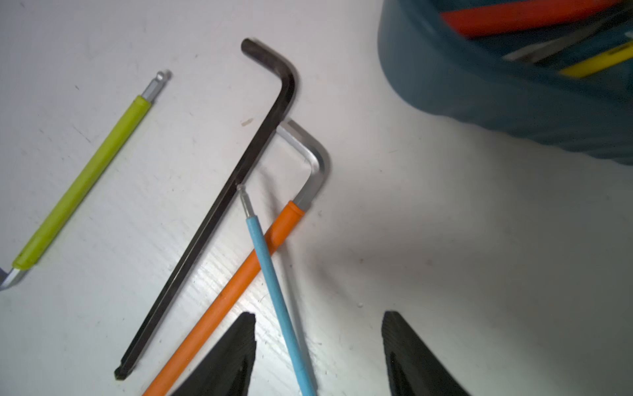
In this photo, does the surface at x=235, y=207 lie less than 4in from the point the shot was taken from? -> no
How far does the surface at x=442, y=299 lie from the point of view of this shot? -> approx. 13.3cm
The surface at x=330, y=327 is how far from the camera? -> approx. 13.4cm
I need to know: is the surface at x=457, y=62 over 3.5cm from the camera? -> yes
